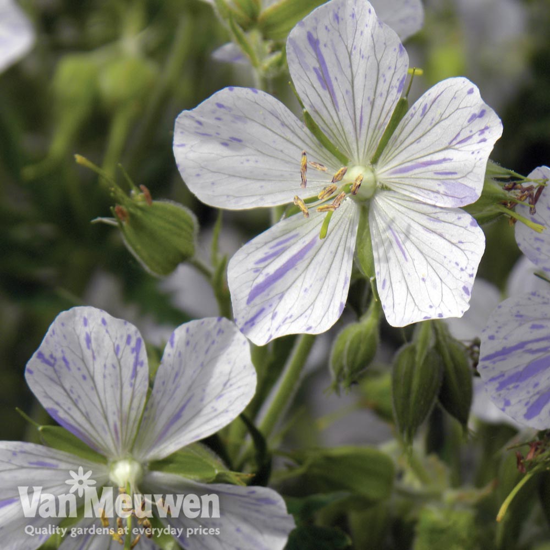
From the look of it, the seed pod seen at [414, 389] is 6 inches from the camera.
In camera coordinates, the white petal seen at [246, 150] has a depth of 6 inches.
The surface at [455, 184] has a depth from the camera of 5 inches.
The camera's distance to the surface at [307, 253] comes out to 6 inches.
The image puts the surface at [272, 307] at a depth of 6 inches.
